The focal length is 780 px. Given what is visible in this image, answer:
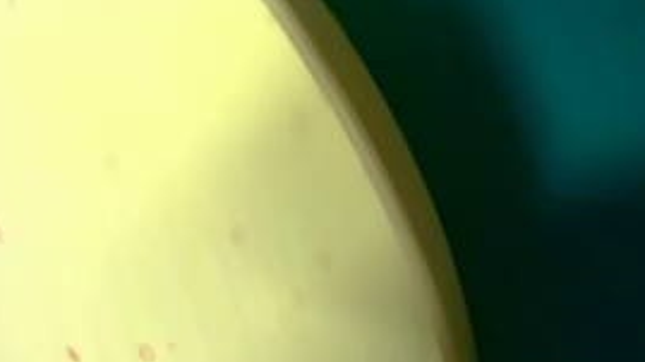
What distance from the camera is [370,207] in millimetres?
100

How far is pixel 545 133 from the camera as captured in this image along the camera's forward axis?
9.5 centimetres

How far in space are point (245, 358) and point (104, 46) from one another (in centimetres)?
4.7

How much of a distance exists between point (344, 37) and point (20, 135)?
0.172 ft

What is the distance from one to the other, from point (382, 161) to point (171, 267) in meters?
0.037

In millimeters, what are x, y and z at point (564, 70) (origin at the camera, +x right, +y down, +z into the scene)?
(30, -14, 92)

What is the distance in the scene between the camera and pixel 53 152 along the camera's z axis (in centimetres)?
12.3

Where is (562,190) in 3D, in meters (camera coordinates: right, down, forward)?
(0.031, 0.001, 0.096)

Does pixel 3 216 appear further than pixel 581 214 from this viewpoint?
Yes

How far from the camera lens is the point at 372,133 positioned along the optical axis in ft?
0.329

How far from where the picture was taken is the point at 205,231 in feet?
0.372

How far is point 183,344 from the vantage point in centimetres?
12.1

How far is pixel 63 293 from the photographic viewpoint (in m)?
0.132

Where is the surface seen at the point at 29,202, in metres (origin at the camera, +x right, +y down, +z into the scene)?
(-0.043, 0.003, 0.128)

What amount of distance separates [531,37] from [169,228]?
0.189 feet

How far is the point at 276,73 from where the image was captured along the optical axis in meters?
0.101

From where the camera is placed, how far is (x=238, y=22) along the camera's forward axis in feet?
0.336

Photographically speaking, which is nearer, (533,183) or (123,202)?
(533,183)

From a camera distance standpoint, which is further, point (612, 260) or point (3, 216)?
point (3, 216)

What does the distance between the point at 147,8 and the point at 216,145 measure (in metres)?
0.020

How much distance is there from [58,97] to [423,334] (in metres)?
0.062
